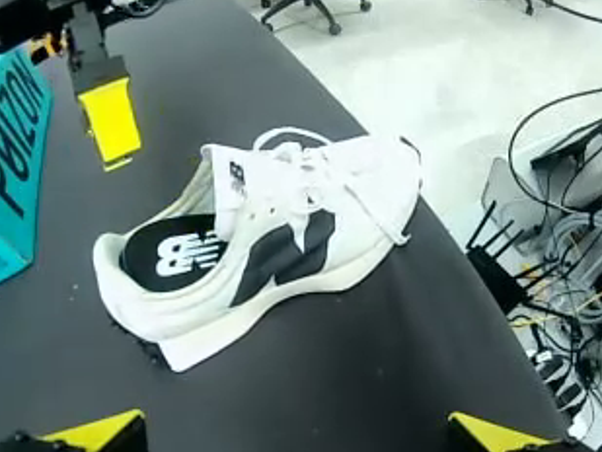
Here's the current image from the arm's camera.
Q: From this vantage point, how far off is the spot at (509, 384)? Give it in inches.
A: The estimated depth of the spot at (509, 384) from the camera is 10.8 inches.
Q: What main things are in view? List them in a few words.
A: White-and-black sneaker, teal box, dark table, yellow-tipped grippers, router, cables
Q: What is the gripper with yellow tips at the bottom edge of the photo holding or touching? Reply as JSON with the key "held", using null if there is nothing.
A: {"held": null}
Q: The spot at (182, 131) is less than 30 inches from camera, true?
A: Yes.
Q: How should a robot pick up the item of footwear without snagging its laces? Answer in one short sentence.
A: Grip it by the heel collar, keeping clear of the loose laces.
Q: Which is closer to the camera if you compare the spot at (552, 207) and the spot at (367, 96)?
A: The nearer to the camera, of the spot at (552, 207) and the spot at (367, 96), is the spot at (552, 207).
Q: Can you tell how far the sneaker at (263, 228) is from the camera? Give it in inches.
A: The sneaker at (263, 228) is at a depth of 11.0 inches.
